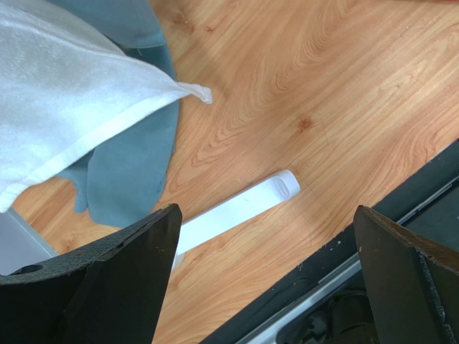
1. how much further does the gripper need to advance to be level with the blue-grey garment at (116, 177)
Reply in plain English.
13.1 cm in the pointing direction.
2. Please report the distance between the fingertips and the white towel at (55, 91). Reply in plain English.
23.4 cm in a straight line.
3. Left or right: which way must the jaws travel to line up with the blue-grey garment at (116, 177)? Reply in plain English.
left
